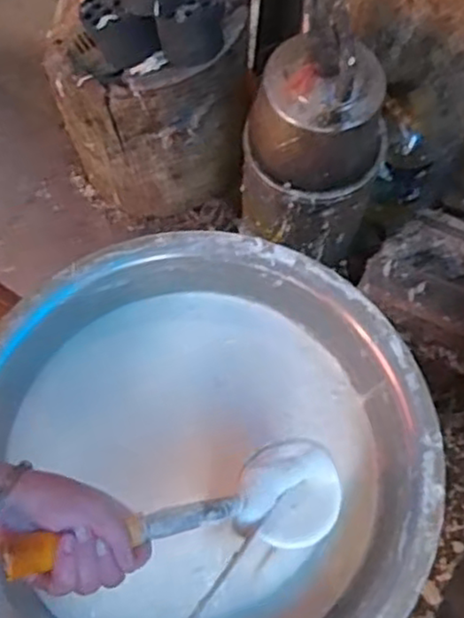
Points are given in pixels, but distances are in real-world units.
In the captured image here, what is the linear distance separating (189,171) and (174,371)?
62.2 cm

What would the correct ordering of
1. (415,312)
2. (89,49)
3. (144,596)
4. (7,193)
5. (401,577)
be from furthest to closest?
(7,193), (415,312), (89,49), (144,596), (401,577)

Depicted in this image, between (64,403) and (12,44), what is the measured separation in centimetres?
119.9

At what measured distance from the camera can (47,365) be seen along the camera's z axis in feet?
2.67

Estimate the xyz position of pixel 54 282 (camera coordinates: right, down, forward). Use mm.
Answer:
(-202, -29, 774)

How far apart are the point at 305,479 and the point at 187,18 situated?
0.70 m

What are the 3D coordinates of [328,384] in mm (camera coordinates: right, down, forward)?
(117, 92, 826)

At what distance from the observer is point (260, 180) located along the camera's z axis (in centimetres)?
118.6

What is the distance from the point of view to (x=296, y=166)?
42.64 inches

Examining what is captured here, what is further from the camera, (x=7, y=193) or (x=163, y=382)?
(x=7, y=193)

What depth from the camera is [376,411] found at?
2.560 ft

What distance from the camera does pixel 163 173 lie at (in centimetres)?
133.2

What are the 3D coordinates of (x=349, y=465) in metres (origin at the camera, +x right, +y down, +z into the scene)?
(0.137, 0.183, 0.796)

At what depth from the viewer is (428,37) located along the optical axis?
3.855 ft

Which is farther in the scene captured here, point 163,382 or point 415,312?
point 415,312

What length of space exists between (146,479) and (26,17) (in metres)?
1.34

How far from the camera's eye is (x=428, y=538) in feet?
2.19

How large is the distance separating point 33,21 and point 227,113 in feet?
2.41

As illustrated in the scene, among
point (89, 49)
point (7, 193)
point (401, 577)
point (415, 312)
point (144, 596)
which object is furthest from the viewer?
point (7, 193)

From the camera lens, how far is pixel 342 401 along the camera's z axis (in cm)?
81.7

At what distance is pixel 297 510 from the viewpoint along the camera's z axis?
64.2 cm

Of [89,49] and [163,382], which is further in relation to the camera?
[89,49]

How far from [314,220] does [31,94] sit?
0.83m
